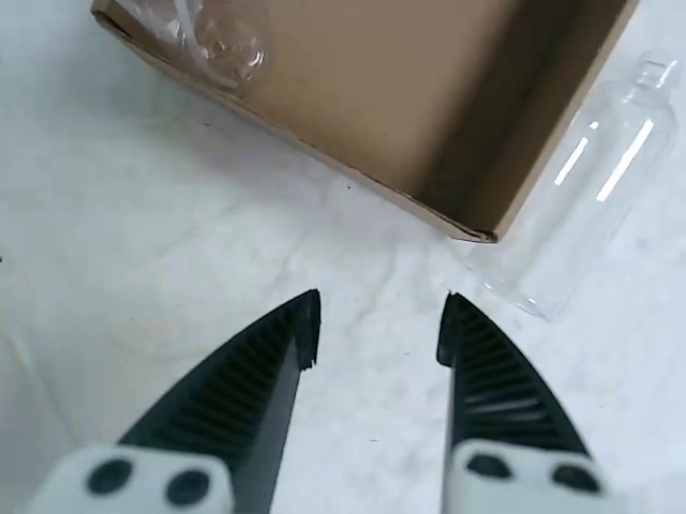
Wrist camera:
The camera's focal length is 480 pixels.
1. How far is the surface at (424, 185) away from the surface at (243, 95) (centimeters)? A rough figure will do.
9 centimeters
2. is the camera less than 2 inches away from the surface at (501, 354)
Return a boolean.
False
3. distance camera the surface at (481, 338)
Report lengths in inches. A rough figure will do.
5 inches
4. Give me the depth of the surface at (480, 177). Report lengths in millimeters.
224 millimeters
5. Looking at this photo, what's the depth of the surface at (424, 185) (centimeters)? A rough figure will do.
22 centimeters
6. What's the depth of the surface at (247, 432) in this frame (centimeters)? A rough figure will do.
9 centimeters
